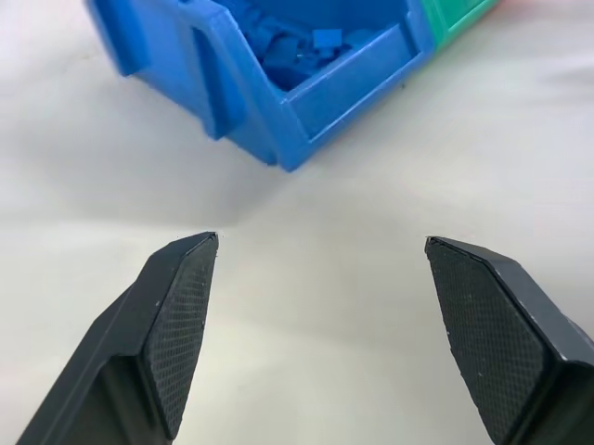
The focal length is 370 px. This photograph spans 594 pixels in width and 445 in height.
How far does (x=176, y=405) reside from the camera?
7.0cm

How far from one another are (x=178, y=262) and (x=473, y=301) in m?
0.062

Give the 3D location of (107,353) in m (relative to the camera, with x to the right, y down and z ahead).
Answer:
(-0.030, 0.020, 0.057)

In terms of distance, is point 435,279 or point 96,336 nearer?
point 96,336

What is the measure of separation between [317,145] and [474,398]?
121 millimetres

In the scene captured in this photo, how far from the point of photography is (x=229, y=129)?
187 mm

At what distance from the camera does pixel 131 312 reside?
6.3 cm

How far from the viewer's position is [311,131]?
167 mm

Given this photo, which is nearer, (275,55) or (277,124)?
(277,124)

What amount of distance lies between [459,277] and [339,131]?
0.354 feet

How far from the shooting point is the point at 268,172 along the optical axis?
0.191 metres

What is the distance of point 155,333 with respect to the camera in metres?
0.061

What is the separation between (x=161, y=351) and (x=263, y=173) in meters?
0.137

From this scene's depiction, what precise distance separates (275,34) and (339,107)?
0.338 ft

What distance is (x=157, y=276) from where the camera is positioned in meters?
0.070

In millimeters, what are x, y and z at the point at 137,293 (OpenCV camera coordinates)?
(-29, 13, 66)

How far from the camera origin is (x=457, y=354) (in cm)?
8.5

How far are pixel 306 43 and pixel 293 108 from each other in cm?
9.7

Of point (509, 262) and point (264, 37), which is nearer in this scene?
point (509, 262)

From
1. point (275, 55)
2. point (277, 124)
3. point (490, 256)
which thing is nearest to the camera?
point (490, 256)

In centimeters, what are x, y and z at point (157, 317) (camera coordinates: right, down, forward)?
(-2.4, 1.6, 6.2)

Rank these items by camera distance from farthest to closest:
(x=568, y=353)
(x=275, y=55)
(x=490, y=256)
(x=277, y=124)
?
(x=275, y=55), (x=277, y=124), (x=490, y=256), (x=568, y=353)

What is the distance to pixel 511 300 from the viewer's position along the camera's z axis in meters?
0.066
